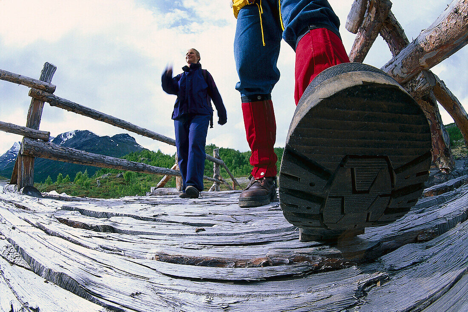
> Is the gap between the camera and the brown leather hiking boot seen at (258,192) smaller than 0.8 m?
No
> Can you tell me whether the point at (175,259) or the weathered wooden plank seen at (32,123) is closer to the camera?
The point at (175,259)
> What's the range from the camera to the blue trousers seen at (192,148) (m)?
2.88 m
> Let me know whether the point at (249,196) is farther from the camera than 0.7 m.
Yes
